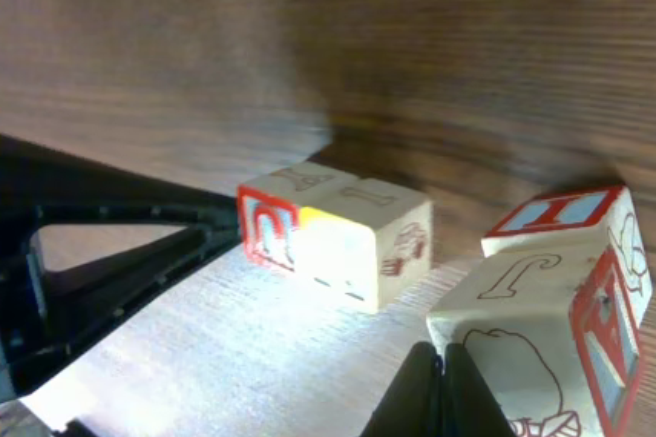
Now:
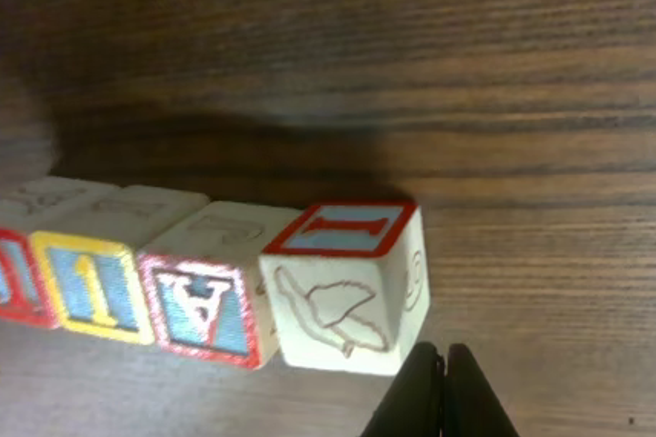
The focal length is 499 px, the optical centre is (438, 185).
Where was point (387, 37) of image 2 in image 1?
[645, 118]
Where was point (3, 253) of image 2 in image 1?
[278, 219]
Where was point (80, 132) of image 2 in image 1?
[343, 126]
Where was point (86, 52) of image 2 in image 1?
[368, 66]
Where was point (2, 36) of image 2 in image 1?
[307, 38]
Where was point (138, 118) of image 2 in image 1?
[394, 128]
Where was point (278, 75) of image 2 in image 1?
[529, 125]
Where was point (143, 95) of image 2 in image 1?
[404, 111]
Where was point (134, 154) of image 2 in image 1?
[381, 154]
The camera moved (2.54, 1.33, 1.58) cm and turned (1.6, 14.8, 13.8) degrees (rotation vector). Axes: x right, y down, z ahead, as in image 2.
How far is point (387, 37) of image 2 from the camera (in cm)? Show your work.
Match in image 1: (645, 118)
Lens distortion: small
Without the rotation = (645, 118) rotated by (-1.6, -14.8, -13.8) degrees = (488, 107)
Parallax in x = 488 − 387 = 101 px
Pixels from centre = 488 − 438 = 50 px
Depth = (focal length × move right − pixels from centre × move ahead) / parallax = (499 × 2.54 − 50 × 1.58) / 101 = (1267.46 − 79) / 101 = 1188.46 / 101 = 11.8 cm
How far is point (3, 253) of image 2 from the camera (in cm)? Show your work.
Match in image 1: (278, 219)
Lens distortion: small
Without the rotation = (278, 219) rotated by (-1.6, -14.8, -13.8) degrees = (137, 297)
Parallax in x = 137 − 3 = 134 px
Pixels from centre = 137 − 438 = -301 px
Depth = (focal length × move right − pixels from centre × move ahead) / parallax = (499 × 2.54 − (-301) × 1.58) / 134 = (1267.46 − (-475.58)) / 134 = 1743.04 / 134 = 13.0 cm
